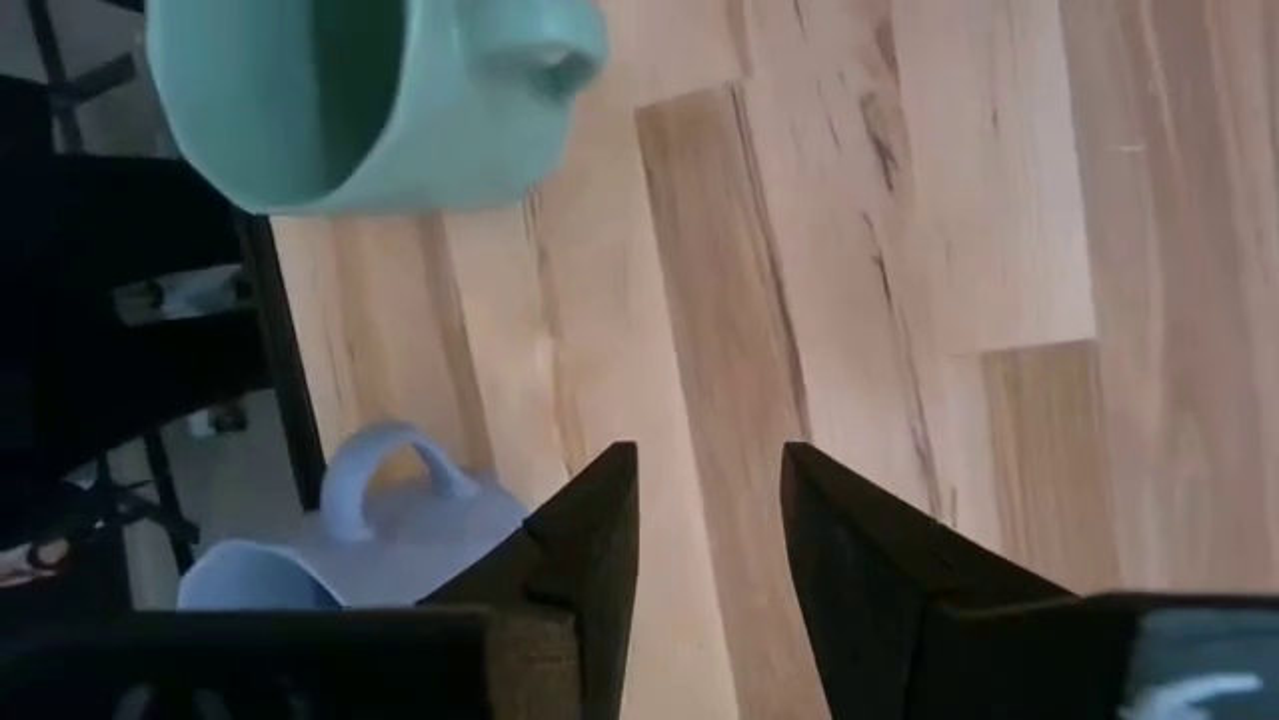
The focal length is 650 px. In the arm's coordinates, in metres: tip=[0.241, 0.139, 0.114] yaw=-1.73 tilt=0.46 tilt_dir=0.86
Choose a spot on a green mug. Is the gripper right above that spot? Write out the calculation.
Green mug: pixel (356, 107)
Spot straight below the gripper: (822, 375)
Gap right in the picture ≈ -0.158 m
Gap up in the picture ≈ 0.092 m
Picture right, in the arm's axes = (cos(yaw), sin(yaw)) = (cos(-1.73), sin(-1.73)) = (-0.159, -0.987)
Picture up, in the arm's axes = (-sin(yaw), cos(yaw)) = (0.987, -0.159)
Move = gap right × picture right + gap up × picture up = -0.158 × (-0.159, -0.987) + 0.092 × (0.987, -0.159) = (0.116, 0.141) m
New position = tip + move = (0.241, 0.139) + (0.116, 0.141) = (0.357, 0.280) m
Length of the move = √(0.116² + 0.141²) = 0.183 m
Lined up (within 0.02 m)? 0.183 ≥ 0.02, so no
